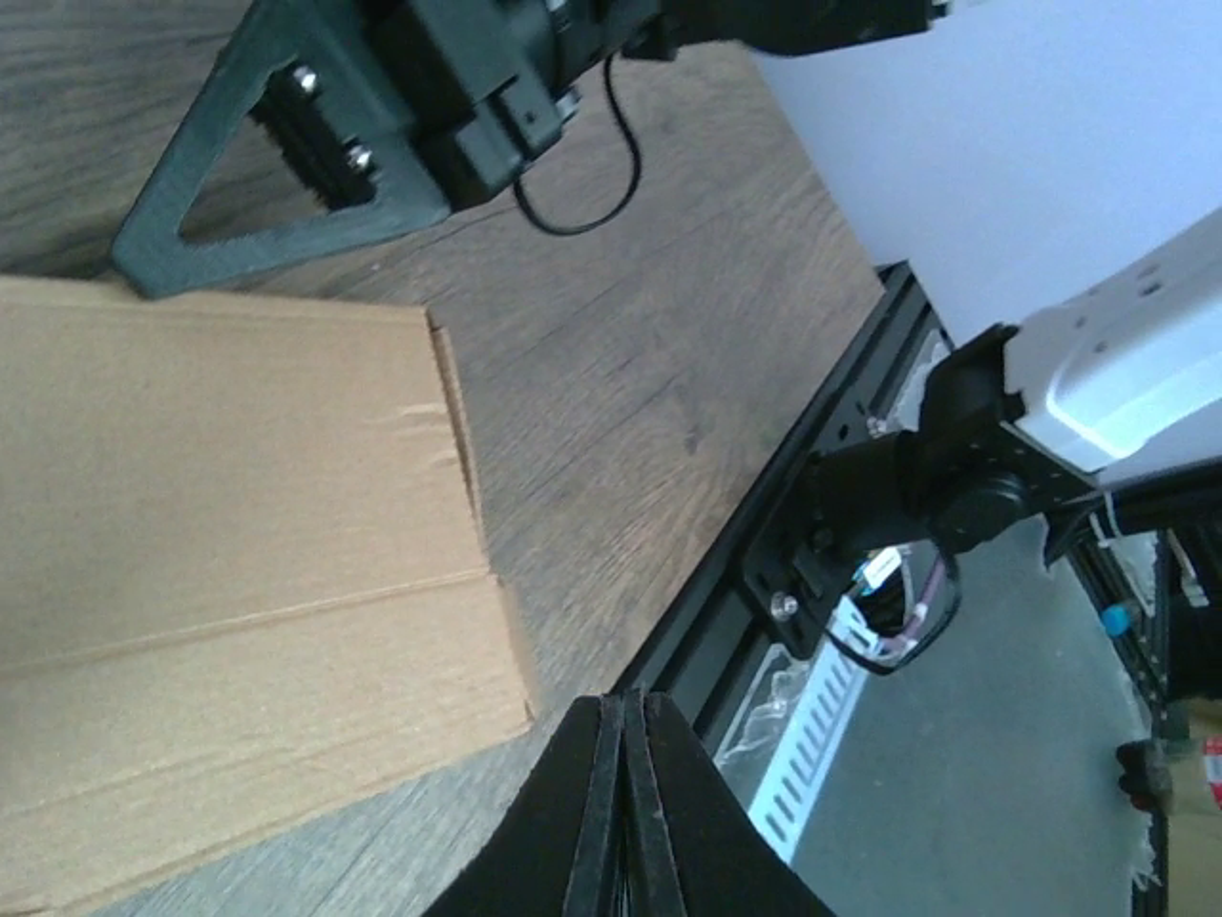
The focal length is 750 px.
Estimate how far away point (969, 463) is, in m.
0.350
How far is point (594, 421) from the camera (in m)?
0.360
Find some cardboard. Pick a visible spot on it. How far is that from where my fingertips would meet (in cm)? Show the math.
Where the fingertips would meet: pixel (623, 737), depth ≈ 9.5 cm
Cardboard: pixel (260, 621), depth ≈ 18.6 cm
Forward = object depth − fingertip depth = 18.6 − 9.5 = 9.1 cm
Right of the fingertips ≈ -9.0 cm
Down from the fingertips ≈ 0.4 cm
Straight-line distance = √(forward² + right² + down²) = √(9.1² + (-9.0)² + 0.4²) = 12.8 cm
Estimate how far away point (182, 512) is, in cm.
18.1
